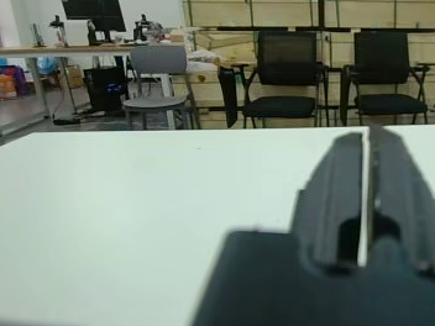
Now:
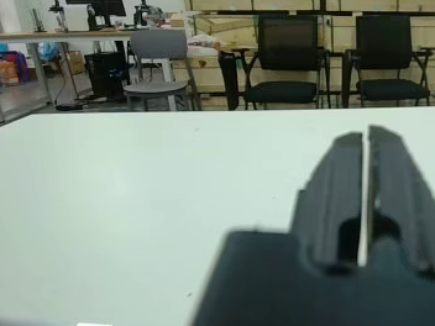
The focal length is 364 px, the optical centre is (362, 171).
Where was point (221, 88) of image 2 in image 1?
[220, 103]
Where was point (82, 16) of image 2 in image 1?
[82, 31]
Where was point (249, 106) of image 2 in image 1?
[247, 121]
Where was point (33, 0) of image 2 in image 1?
[34, 15]
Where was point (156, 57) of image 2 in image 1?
[155, 72]
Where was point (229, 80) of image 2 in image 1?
[228, 95]
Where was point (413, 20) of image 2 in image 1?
[410, 36]
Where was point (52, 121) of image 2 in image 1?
[52, 138]
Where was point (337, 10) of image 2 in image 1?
[336, 26]
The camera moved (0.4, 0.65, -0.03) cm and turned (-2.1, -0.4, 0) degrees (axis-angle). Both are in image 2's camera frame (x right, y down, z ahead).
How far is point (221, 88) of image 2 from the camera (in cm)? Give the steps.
Same point in image 1: (220, 103)
Lens distortion: small
Without the rotation = (220, 103) rotated by (2.1, 0.4, 0) degrees = (222, 89)
Disparity in x = 222 - 221 = 1 px, too small to triangulate
Depth by eye ≈ 262.9 cm
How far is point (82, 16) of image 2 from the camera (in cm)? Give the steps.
Same point in image 1: (82, 31)
Lens distortion: small
Without the rotation = (82, 31) rotated by (2.1, 0.4, 0) degrees = (82, 16)
Disparity in x = 82 - 82 = 0 px, too small to triangulate
Depth by eye ≈ 305.2 cm
